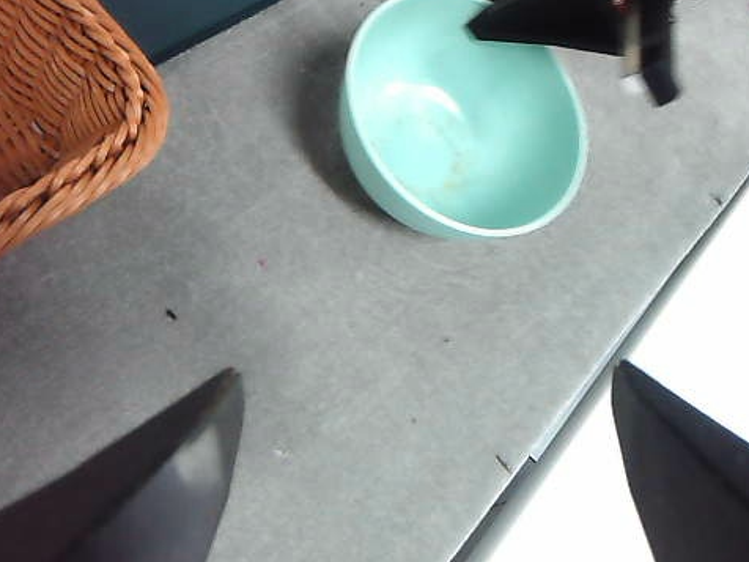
For the fingers to point straight at the wicker basket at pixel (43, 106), how much horizontal and vertical travel is needed?
left: 16.0 centimeters, up: 0.9 centimeters
how much further forward from the fingertips to the wicker basket
18.6 centimeters
